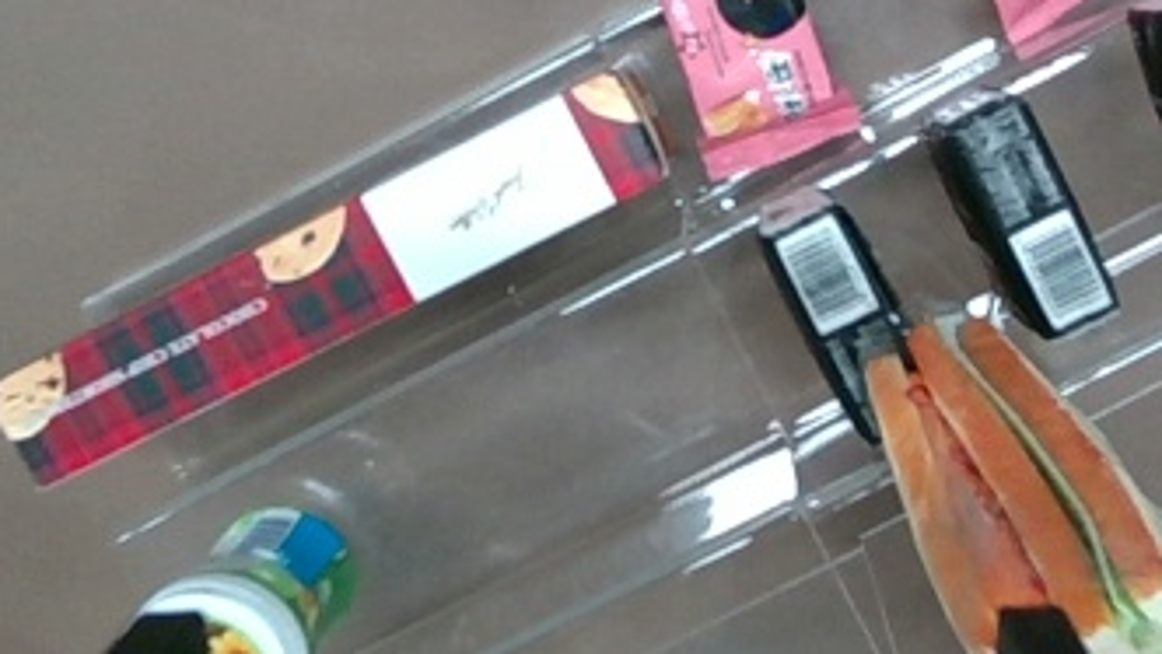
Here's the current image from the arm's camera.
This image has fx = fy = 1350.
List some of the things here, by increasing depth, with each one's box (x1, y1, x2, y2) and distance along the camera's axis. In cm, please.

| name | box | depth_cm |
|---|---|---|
| small black box | [931, 94, 1116, 339] | 39.8 |
| small black box | [760, 192, 906, 444] | 40.2 |

